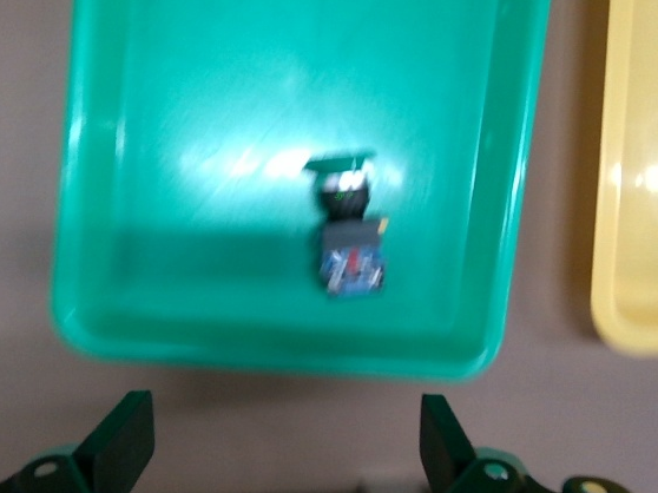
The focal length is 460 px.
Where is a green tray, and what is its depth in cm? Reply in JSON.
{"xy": [225, 70], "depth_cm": 26.0}
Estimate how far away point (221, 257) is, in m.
0.27
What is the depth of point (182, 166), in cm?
26.2
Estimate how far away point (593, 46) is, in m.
0.28
